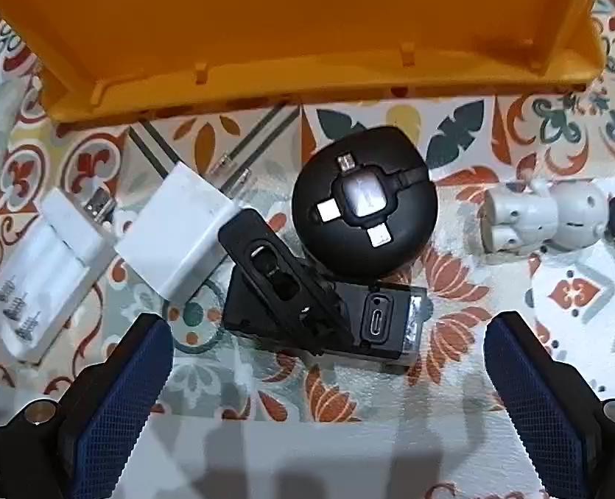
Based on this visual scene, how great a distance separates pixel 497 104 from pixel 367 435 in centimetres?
15.3

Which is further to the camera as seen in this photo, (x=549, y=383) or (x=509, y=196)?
(x=509, y=196)

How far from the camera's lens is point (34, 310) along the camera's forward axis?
0.187 m

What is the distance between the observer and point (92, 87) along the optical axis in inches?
7.82

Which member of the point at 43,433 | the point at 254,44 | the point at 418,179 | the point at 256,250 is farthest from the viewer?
the point at 254,44

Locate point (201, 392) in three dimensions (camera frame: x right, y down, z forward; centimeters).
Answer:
(-4.3, 5.9, 17.5)

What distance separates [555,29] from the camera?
0.472 feet

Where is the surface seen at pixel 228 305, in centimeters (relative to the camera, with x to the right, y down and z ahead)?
(-2.8, 2.1, 16.3)

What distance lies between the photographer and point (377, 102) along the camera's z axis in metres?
0.197

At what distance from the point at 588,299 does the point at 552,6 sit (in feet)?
0.388

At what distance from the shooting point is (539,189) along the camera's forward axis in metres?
0.151

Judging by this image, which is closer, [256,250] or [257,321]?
[256,250]

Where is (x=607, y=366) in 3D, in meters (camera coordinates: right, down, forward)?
(0.120, 0.051, 0.151)

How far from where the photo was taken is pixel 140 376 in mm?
98

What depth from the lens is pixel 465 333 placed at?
0.542 ft

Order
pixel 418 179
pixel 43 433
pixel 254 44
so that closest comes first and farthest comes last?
pixel 43 433, pixel 418 179, pixel 254 44

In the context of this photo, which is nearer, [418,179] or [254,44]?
[418,179]

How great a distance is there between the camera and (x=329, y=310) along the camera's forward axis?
5.47 inches

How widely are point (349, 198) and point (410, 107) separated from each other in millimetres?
66

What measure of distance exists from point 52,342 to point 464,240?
19.2cm

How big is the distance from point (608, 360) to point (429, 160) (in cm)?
11.5

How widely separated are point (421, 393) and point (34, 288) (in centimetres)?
17.9

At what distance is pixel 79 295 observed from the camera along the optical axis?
0.191 m
